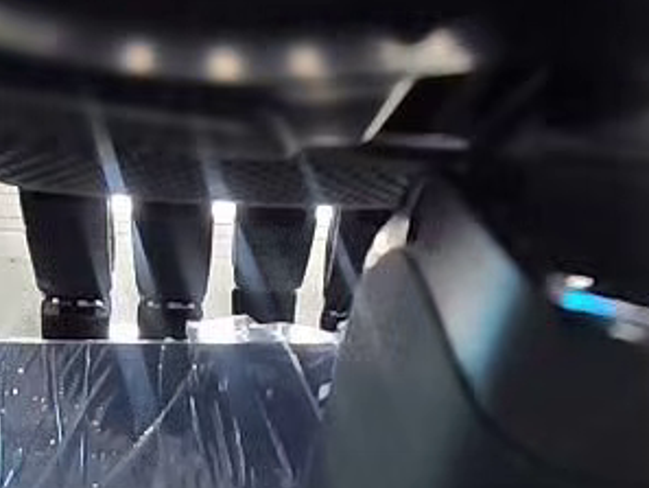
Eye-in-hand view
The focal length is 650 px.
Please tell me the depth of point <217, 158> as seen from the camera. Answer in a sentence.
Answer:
Relative to the camera, point <217, 158> sits at a depth of 55 millimetres.
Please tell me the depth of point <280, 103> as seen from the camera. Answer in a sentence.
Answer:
Relative to the camera, point <280, 103> sits at a depth of 50 millimetres.
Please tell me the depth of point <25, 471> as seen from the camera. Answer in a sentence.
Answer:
Relative to the camera, point <25, 471> sits at a depth of 90 millimetres.
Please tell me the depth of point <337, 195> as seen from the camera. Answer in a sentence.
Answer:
Relative to the camera, point <337, 195> sits at a depth of 68 millimetres.
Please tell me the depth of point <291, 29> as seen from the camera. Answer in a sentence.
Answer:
Relative to the camera, point <291, 29> sits at a depth of 46 millimetres.
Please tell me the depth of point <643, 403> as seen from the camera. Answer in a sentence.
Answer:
Relative to the camera, point <643, 403> sits at a depth of 39 millimetres.
